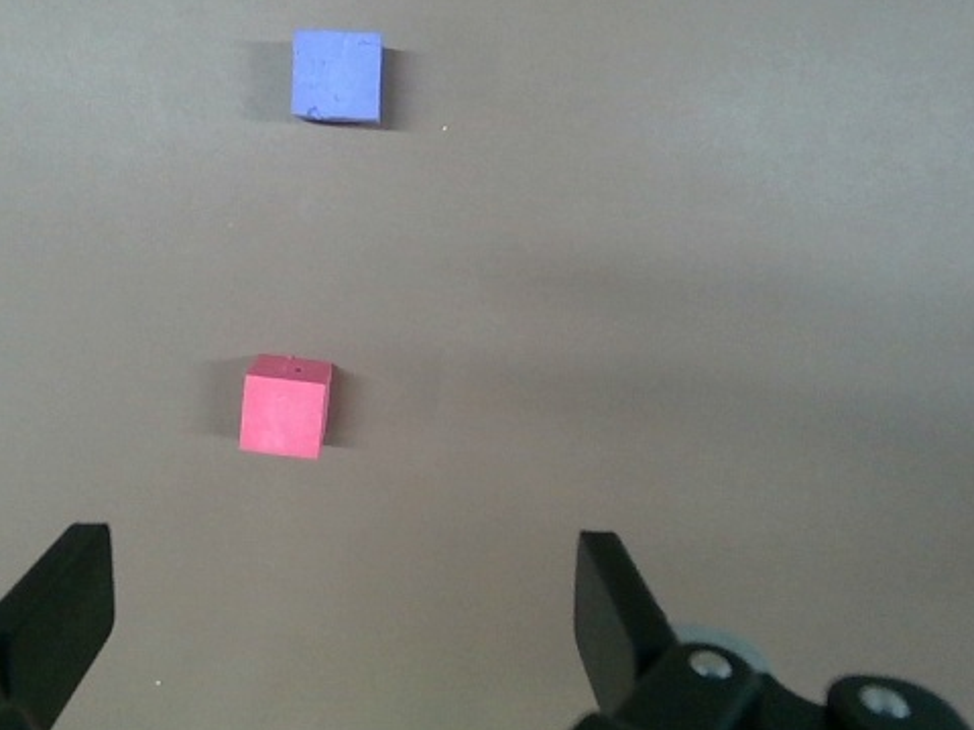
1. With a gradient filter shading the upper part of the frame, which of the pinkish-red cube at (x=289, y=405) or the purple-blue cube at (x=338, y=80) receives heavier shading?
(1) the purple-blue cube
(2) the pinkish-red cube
(1)
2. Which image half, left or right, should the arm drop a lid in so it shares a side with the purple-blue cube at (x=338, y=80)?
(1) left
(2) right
(1)
